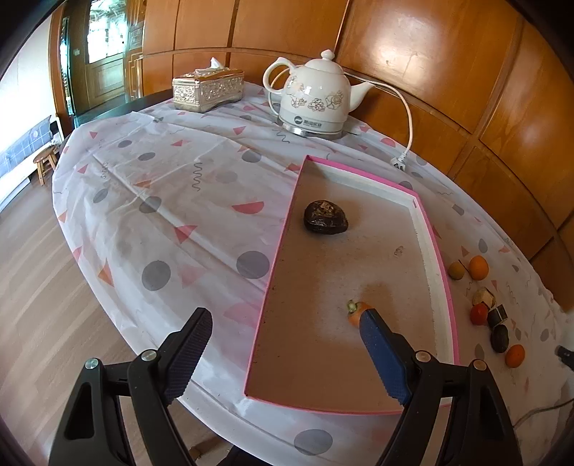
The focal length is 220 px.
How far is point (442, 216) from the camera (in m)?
0.328
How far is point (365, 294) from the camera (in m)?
0.202
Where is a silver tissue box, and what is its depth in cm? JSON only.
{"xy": [202, 89], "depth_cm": 38.6}
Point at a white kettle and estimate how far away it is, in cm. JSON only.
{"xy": [318, 94], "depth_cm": 33.6}
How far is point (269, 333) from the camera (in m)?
0.165
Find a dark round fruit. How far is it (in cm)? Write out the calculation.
Location: (323, 217)
Edge pixels: (304, 217), (345, 217)
Size in pixels = 345 - 304 = 41 px
True size: about 4.5 cm
Distance from the camera = focal length * true size / size in pixels = 220 * 4.5 / 41 = 24.1 cm
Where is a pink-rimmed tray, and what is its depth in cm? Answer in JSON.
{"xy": [309, 361], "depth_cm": 15.7}
